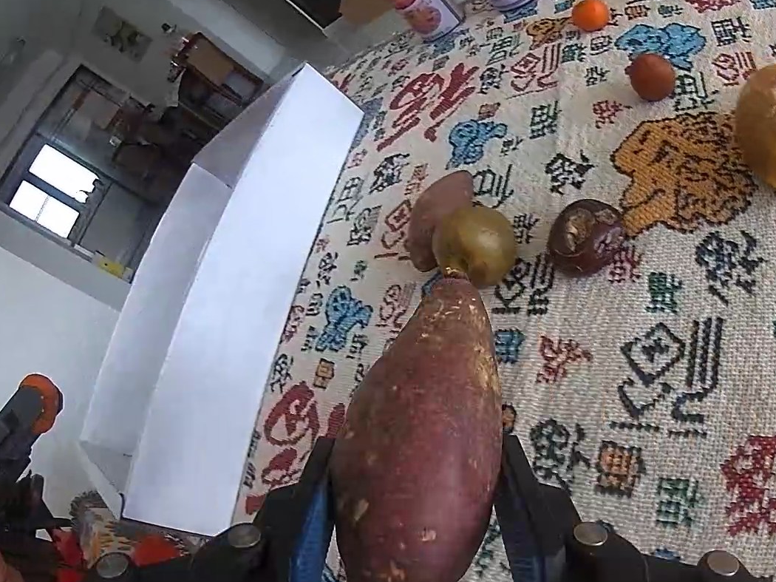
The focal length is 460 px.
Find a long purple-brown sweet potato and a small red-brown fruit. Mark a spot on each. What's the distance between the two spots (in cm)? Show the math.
Long purple-brown sweet potato: pixel (419, 452), depth ≈ 8.8 cm
Small red-brown fruit: pixel (652, 75), depth ≈ 22.3 cm
Gap across the image ≈ 23.6 cm
Depth gap = 22.3 - 8.8 = 13.5 cm
Straight-line distance = √(gap across the image² + depth gap²) = √(23.6² + 13.5²) = 27.2 cm
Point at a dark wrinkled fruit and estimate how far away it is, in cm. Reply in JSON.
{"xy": [585, 238], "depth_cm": 21.8}
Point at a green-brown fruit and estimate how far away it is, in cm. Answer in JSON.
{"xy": [474, 245], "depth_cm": 24.2}
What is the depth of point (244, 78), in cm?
376.2
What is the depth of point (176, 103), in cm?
345.8
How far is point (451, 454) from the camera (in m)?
0.089
